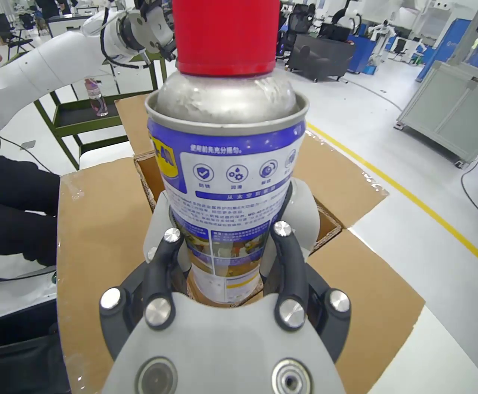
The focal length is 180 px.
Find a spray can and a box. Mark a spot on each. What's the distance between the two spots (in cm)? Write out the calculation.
Spray can: pixel (226, 123), depth: about 5.6 cm
Box: pixel (105, 207), depth: about 25.1 cm
Offset across the image: about 18.2 cm
Depth offset = 25.1 - 5.6 = 19.5 cm
Distance = sqrt(offset across the image^2 + depth offset^2) = sqrt(18.2^2 + 19.5^2) = 26.7 cm
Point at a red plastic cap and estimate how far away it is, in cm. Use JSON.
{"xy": [221, 37], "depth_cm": 5.0}
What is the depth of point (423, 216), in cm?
128.6
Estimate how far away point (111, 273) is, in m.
0.20
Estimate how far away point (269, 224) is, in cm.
9.1
